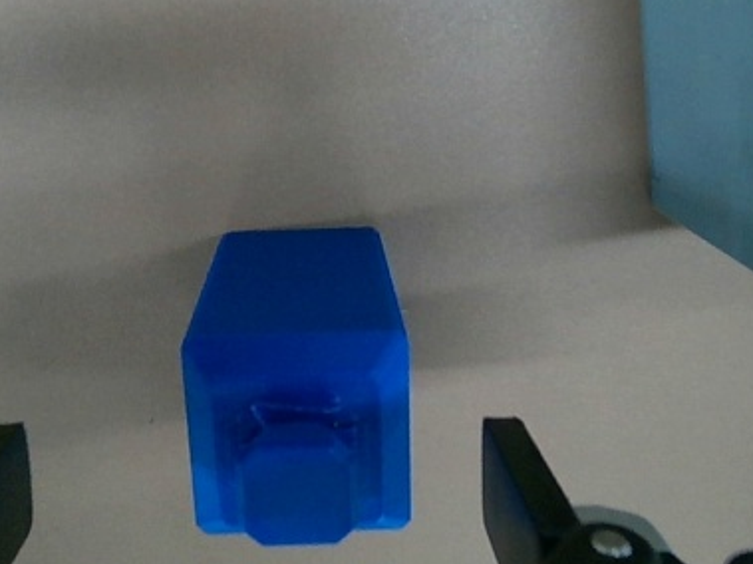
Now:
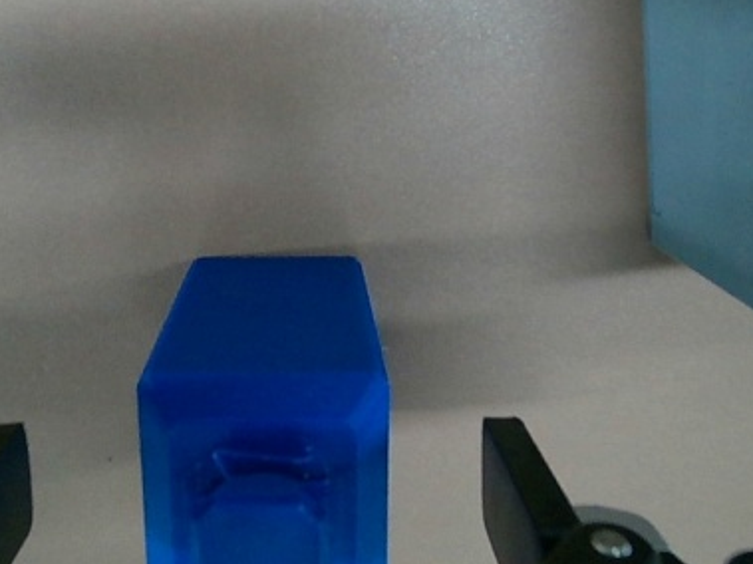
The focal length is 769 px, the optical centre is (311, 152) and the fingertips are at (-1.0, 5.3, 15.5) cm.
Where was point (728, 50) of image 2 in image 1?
[717, 24]
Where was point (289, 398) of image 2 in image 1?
[318, 355]
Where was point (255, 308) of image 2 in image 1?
[283, 277]
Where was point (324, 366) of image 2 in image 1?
[349, 325]
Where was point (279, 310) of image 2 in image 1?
[305, 278]
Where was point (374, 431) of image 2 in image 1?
[396, 384]
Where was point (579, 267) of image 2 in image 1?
[584, 230]
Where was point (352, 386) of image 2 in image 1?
[375, 344]
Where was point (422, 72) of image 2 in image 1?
[431, 52]
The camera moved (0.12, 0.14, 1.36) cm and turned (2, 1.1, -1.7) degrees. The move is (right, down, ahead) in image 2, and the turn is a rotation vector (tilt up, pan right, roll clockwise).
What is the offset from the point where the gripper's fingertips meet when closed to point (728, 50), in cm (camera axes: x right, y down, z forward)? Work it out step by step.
Match in image 1: (717, 24)
Lens distortion: small
Corrected for the turn = (717, 24) rotated by (-2, -1.1, 1.7) degrees = (700, 64)
Shift in x = 700 − 728 = -28 px
Pixels from centre = 700 − 311 = 389 px
Depth = (focal length × move right − pixels from centre × move ahead) / shift = (769 × 0.12 − 389 × 1.36) / (-28) = (92.28 − 529.04) / (-28) = -436.76 / (-28) = 15.6 cm
Right of the camera = (x − centre x) × depth / focal length = (728 − 311) × 15.6 / 769 = 8.5 cm
Down from the camera = (y − centre y) × depth / focal length = (50 − 152) × 15.6 / 769 = -2.1 cm
From the fingertips = (right, down, depth) − fingertips = (8.5, -2.1, 15.6) − (-1.0, 5.3, 15.5) = (9.5, -7.4, 0.1) cm
Between the fingers? no
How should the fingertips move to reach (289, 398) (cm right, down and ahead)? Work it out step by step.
Match in image 1: (318, 355)
Lens distortion: small, but the parallax is too slight for a reliable depth
Estimated depth ≈ 13.7 cm
Right of the camera = (x − centre x) × depth / focal length = (289 − 311) × 13.7 / 769 = -0.4 cm
Down from the camera = (y − centre y) × depth / focal length = (398 − 152) × 13.7 / 769 = 4.4 cm
From the fingertips = (right, down, depth) − fingertips = (-0.4, 4.4, 13.7) − (-1.0, 5.3, 15.5) = (0.6, -0.9, -1.8) cm
Between the fingers? maybe
